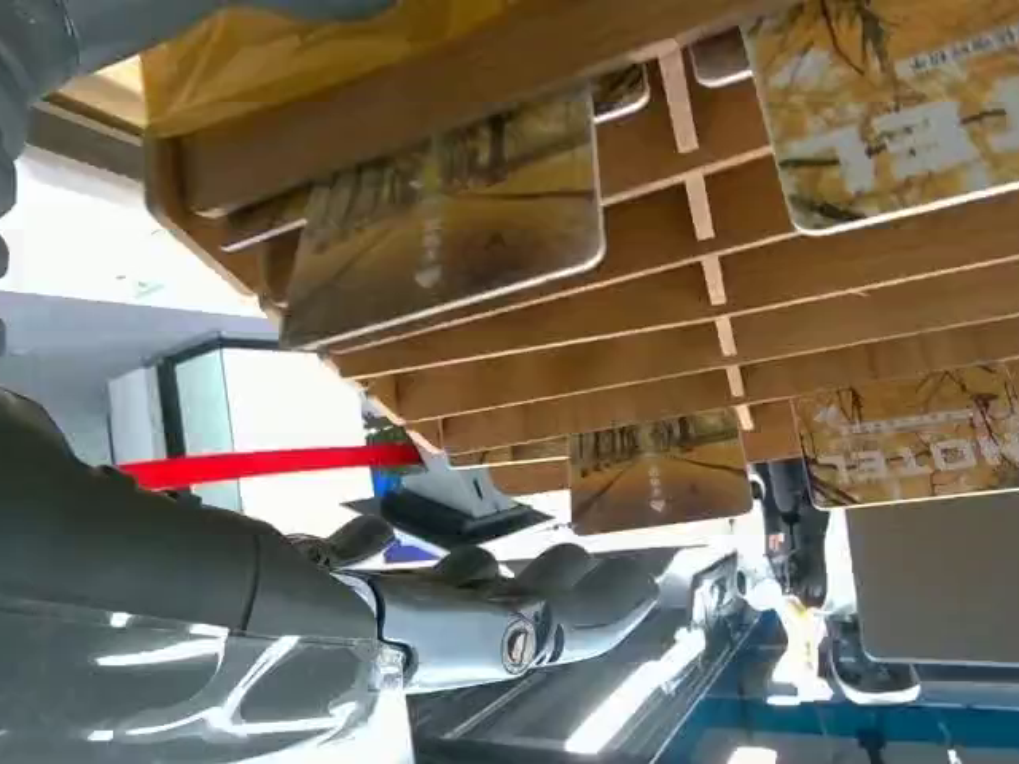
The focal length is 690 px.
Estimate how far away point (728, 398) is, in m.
0.207
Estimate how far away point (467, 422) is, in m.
0.240
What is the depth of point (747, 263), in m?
0.162
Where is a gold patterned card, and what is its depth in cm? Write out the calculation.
Position in the image: (917, 438)
Edge pixels: (911, 378), (931, 499)
Span in the image = sqrt((931 - 911)^2 + (499 - 378)^2) = 123 px
Physical span ≈ 3.3 cm
Distance from the camera = focal length * physical span / span in the image = 690 * 3.3 / 123 = 18.5 cm
